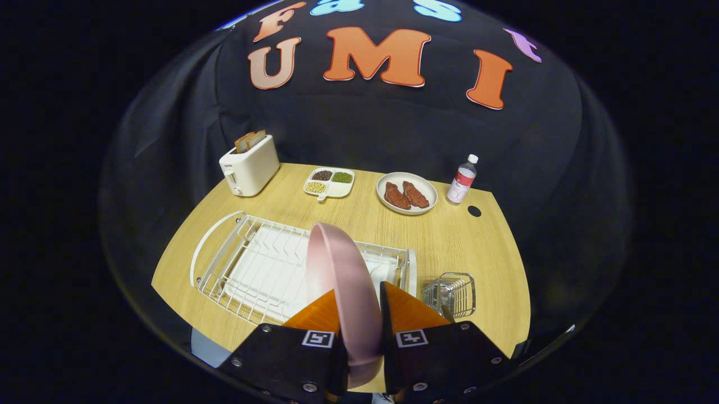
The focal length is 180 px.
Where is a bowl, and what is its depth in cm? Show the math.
Location: (397, 177)
Opposite edges: (376, 183), (435, 203)
Span in the image = sqrt((435 - 376)^2 + (203 - 183)^2) = 62 px
Physical span: about 19.7 cm
Depth = focal length * physical span / span in the image = 180 * 19.7 / 62 = 57.2 cm
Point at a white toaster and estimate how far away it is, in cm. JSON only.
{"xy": [250, 167], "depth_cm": 46.1}
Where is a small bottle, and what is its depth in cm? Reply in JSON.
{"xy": [465, 175], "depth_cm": 47.0}
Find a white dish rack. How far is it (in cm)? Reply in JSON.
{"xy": [250, 281], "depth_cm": 31.7}
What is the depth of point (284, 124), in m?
0.66
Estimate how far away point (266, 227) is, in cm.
42.0
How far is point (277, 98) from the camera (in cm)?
56.2
